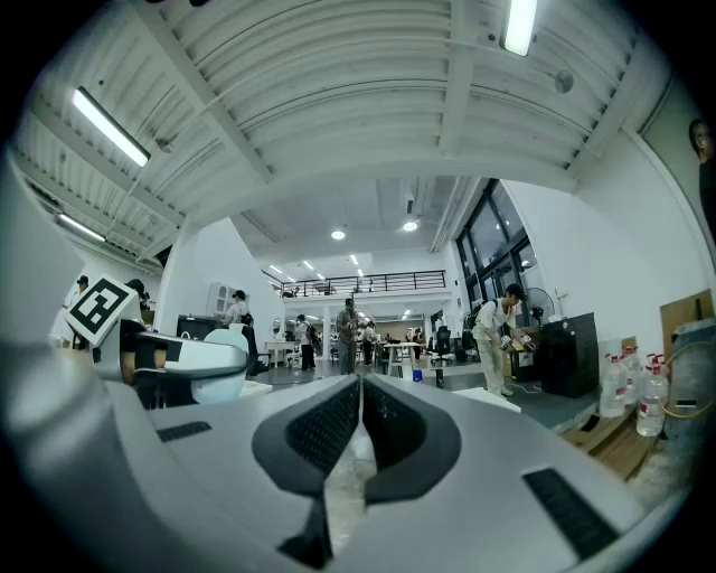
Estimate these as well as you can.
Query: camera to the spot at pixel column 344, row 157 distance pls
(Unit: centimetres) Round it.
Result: Approximately 147 cm.
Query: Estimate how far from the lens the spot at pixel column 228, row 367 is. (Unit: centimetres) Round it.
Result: Approximately 12 cm.
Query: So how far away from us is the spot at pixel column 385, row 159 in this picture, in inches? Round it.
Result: Approximately 55 in.
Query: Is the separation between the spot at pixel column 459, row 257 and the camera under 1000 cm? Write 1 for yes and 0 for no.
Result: 1
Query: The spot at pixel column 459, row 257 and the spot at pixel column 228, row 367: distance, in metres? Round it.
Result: Approximately 7.04 m.
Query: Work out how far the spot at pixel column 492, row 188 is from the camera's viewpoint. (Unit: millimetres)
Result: Approximately 3448 mm.
